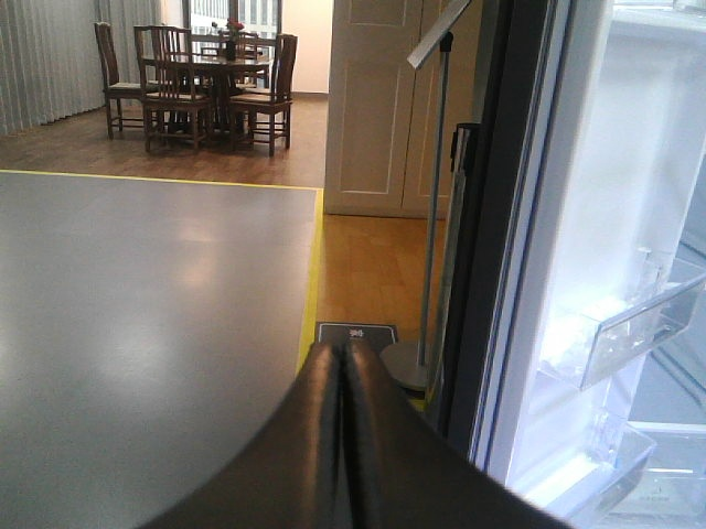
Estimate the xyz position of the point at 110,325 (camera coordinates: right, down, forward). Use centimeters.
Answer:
(-83.5, 30.9, 200.2)

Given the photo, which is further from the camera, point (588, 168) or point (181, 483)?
point (181, 483)

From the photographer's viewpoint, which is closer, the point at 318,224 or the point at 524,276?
the point at 524,276

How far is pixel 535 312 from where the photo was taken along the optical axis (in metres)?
0.588

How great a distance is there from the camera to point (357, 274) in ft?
8.445

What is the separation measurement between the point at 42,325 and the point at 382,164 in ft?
7.011

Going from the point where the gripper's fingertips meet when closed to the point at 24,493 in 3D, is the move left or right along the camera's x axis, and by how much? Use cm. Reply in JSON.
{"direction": "left", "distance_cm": 72.9}

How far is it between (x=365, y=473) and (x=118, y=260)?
2.700 metres

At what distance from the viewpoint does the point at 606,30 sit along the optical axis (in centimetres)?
49.0

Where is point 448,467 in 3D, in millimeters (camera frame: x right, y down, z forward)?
(14, 29, 71)

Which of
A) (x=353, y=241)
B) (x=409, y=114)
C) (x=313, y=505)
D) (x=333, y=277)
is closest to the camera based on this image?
(x=313, y=505)

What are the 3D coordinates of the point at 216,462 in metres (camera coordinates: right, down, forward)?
(-0.312, 0.560, 1.390)

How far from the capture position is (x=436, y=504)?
0.062 meters

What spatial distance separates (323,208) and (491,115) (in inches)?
117.83

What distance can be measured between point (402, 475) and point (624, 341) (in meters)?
0.674

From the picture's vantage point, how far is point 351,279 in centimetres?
252.7

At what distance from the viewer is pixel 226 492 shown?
0.215 ft

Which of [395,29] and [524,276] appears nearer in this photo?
[524,276]

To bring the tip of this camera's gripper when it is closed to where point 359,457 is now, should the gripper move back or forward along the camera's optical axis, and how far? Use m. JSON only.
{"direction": "back", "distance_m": 0.042}

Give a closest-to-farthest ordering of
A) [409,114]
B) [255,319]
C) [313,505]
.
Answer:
[313,505] → [255,319] → [409,114]

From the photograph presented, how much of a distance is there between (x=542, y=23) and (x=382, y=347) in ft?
5.121

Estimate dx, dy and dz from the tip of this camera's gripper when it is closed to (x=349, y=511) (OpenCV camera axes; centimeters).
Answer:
(0.9, 23.6, 41.9)

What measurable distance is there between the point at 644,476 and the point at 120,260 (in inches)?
87.93

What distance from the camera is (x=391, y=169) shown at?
11.351 ft

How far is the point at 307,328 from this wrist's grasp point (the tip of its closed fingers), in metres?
1.944

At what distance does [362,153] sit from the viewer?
11.241ft

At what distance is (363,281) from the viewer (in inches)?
98.71
